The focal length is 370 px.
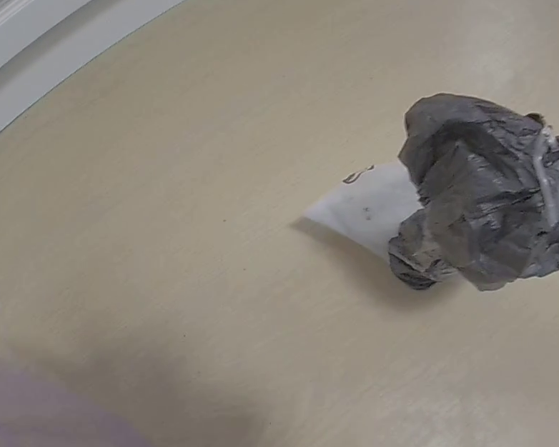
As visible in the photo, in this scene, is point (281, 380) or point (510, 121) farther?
point (281, 380)

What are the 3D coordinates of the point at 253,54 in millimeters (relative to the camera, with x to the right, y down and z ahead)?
(-25, -202, 434)

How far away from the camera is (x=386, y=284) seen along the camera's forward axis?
27.9 cm

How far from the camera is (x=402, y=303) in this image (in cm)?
27.0

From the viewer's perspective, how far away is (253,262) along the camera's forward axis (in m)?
0.30

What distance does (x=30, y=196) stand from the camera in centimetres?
38.0

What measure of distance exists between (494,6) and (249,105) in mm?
360

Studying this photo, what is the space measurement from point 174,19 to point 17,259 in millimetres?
401

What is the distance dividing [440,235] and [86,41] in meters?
0.53

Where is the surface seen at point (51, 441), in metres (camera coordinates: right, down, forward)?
(-0.187, 0.179, 0.235)

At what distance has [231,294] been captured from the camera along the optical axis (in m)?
0.29

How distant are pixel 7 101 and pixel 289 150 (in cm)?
41.7

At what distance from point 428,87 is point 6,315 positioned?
0.49 meters

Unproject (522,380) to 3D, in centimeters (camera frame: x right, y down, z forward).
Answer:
(17.8, 10.1, 23.1)

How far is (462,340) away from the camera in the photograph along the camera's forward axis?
0.25 m

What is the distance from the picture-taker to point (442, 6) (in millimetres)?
447

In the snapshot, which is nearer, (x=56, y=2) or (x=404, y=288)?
(x=404, y=288)

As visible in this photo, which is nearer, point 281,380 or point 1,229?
point 281,380

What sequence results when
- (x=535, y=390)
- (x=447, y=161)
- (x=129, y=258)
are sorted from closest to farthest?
1. (x=447, y=161)
2. (x=535, y=390)
3. (x=129, y=258)

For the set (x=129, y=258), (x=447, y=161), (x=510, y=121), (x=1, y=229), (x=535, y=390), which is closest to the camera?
(x=510, y=121)

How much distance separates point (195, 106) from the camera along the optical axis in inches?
15.87

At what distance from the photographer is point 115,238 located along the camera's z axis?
33.0 centimetres

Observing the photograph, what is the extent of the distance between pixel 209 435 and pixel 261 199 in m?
0.20
